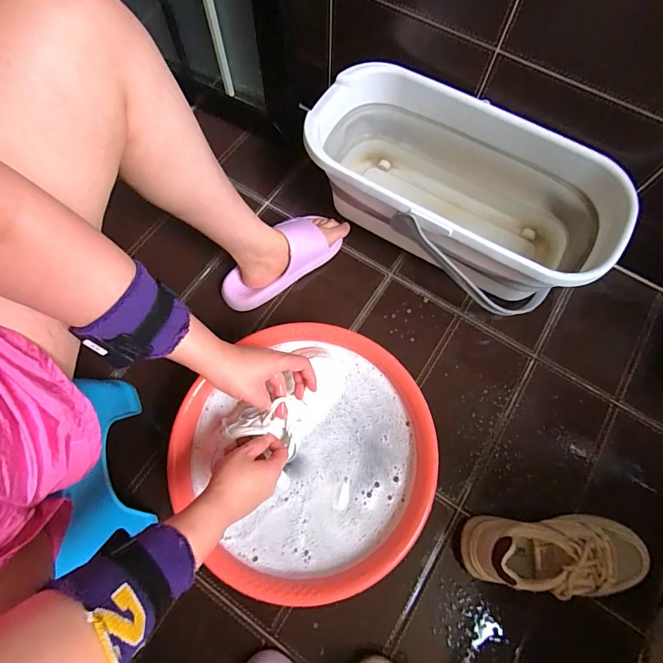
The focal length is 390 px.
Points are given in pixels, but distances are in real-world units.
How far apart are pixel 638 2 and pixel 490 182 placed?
0.990ft

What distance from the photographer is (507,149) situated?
68.7 centimetres

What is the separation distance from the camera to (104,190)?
1.321ft

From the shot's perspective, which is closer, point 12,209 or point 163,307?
point 12,209

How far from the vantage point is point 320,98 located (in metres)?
0.666

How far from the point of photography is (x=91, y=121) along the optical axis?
0.364 m

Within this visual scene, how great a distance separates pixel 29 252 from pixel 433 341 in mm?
597

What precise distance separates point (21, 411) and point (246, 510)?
243 millimetres

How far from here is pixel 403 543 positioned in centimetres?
49.7

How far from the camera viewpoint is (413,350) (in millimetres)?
706

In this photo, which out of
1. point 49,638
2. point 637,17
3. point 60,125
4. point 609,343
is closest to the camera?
point 49,638

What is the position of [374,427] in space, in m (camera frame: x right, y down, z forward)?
(0.063, 0.142, 0.578)

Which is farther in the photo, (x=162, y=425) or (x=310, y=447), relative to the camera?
(x=162, y=425)

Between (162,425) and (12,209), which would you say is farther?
(162,425)

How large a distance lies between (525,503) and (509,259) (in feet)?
1.295

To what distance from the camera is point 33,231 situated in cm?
28.2

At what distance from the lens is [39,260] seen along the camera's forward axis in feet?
0.965

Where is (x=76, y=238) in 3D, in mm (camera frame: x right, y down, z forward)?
(-204, -74, 307)

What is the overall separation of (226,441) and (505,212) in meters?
0.648

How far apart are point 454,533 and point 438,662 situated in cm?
17.1

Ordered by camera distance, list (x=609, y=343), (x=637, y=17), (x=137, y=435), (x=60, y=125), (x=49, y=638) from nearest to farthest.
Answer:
1. (x=49, y=638)
2. (x=60, y=125)
3. (x=637, y=17)
4. (x=137, y=435)
5. (x=609, y=343)

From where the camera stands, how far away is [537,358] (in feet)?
2.341

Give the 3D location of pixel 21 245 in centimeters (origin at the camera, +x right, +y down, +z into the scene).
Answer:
(-22.7, -6.3, 28.1)
